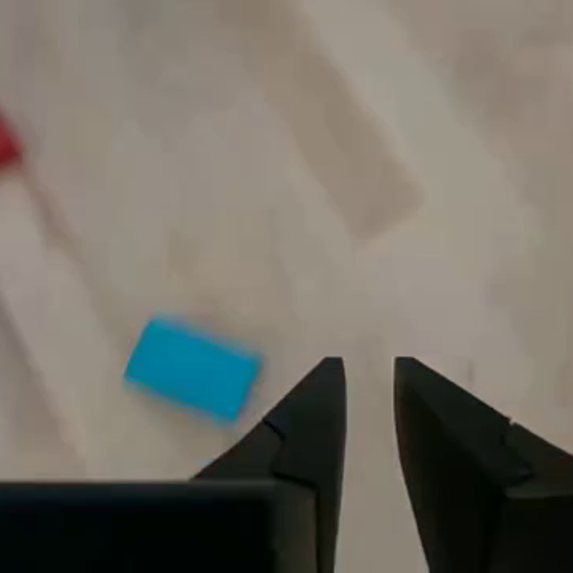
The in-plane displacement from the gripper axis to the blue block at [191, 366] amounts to 76 millimeters left and 74 millimeters down.
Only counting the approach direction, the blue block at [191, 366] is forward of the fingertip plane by 136 millimeters.
